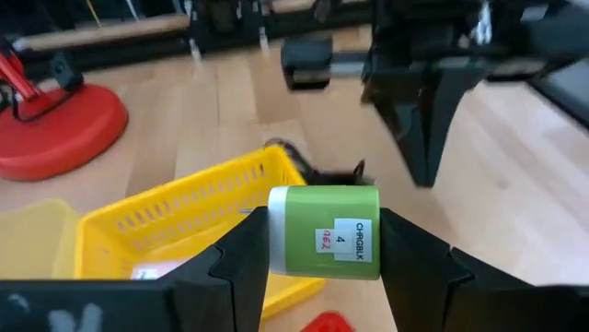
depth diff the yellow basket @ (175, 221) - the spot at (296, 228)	14 centimetres
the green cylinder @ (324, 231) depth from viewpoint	9 centimetres
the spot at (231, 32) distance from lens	46 centimetres
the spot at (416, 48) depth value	19 centimetres
